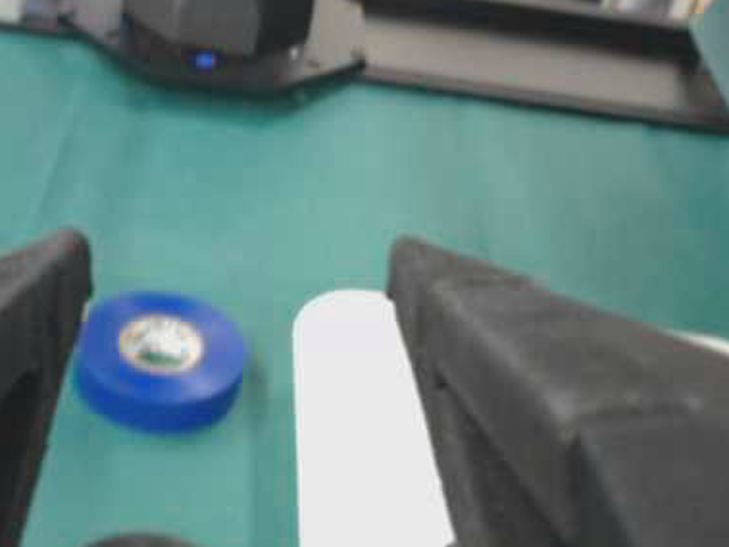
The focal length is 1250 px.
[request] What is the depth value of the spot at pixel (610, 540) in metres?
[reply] Approx. 0.087 m.
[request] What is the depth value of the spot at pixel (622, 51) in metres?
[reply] Approx. 0.968 m.
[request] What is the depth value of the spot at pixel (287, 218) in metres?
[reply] Approx. 0.671 m.
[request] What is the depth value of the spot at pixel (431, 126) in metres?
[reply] Approx. 0.799 m.
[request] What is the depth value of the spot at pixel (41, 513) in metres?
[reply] Approx. 0.465 m.
